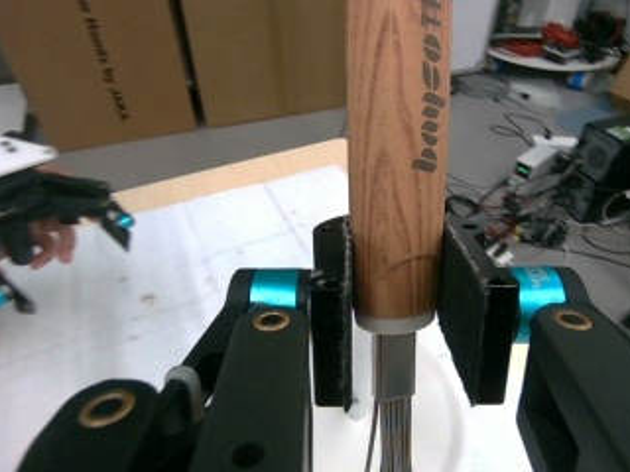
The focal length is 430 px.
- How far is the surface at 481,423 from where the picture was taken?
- Around 40.4 cm
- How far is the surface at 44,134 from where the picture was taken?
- Around 210.9 cm
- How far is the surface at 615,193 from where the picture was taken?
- Around 153.4 cm
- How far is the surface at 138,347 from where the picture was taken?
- Around 48.9 cm
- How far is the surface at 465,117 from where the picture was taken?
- Around 236.0 cm
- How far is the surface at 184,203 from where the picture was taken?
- Around 68.0 cm
